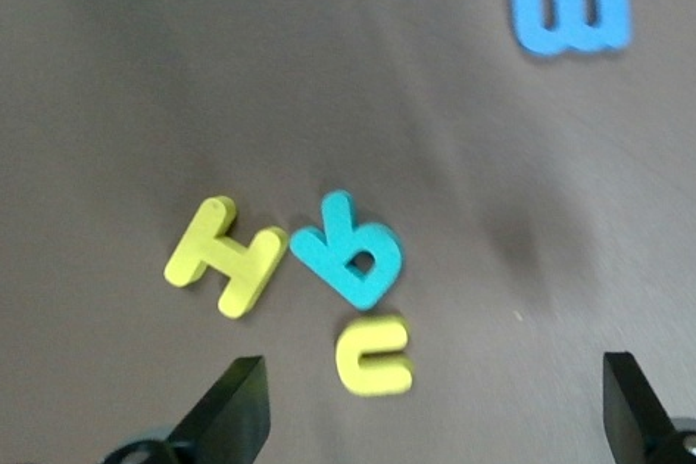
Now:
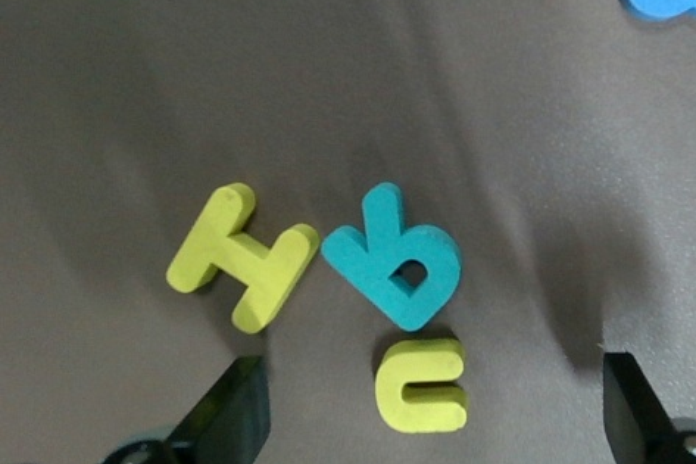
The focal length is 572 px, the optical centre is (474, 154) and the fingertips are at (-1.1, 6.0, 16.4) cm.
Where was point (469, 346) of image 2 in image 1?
[411, 320]
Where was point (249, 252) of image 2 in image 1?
[232, 250]
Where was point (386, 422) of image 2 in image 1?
[346, 386]
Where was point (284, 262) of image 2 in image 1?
[260, 258]
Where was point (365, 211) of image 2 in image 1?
[324, 213]
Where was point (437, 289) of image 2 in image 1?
[384, 274]
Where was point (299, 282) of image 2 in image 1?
[274, 273]
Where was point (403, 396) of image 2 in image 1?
[360, 364]
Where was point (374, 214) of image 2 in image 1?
[331, 216]
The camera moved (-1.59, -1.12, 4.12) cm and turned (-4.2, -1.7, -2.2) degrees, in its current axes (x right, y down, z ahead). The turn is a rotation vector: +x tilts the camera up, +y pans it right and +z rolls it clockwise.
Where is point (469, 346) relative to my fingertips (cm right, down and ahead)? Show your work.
In image 1: (411, 320)
Lens distortion: small
With the camera's turn undone = (411, 320) rotated by (4.2, 1.7, 2.2) degrees = (424, 273)
Disparity in y = 273 - 346 = -73 px
Pixels from centre = 273 - 154 = 119 px
Depth = (focal length * move down - pixels from centre * move ahead) / disparity = (572 * (-1.12) - 119 * 4.12) / (-73) = (-640.64 - 490.28) / (-73) = -1130.92 / (-73) = 15.5 cm
Right of the camera = (x - centre x) * depth / focal length = (469 - 474) * 15.5 / 572 = -0.1 cm
Down from the camera = (y - centre y) * depth / focal length = (346 - 154) * 15.5 / 572 = 5.2 cm
From the fingertips = (right, down, depth) - fingertips = (-0.1, 5.2, 15.5) - (-1.1, 6.0, 16.4) = (1.0, -0.8, -0.9) cm
If I closed now, would that point be between the fingertips? yes
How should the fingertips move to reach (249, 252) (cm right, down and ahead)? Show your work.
In image 1: (232, 250)
Lens distortion: small
With the camera's turn undone = (232, 250) rotated by (4.2, 1.7, 2.2) degrees = (251, 198)
Disparity in y = 198 - 252 = -54 px
Pixels from centre = 198 - 154 = 44 px
Depth = (focal length * move down - pixels from centre * move ahead) / disparity = (572 * (-1.12) - 44 * 4.12) / (-54) = (-640.64 - 181.28) / (-54) = -821.92 / (-54) = 15.2 cm
Right of the camera = (x - centre x) * depth / focal length = (249 - 474) * 15.2 / 572 = -6.0 cm
Down from the camera = (y - centre y) * depth / focal length = (252 - 154) * 15.2 / 572 = 2.6 cm
From the fingertips = (right, down, depth) - fingertips = (-6.0, 2.6, 15.2) - (-1.1, 6.0, 16.4) = (-4.9, -3.4, -1.2) cm
If I closed now, would that point be between the fingertips? no
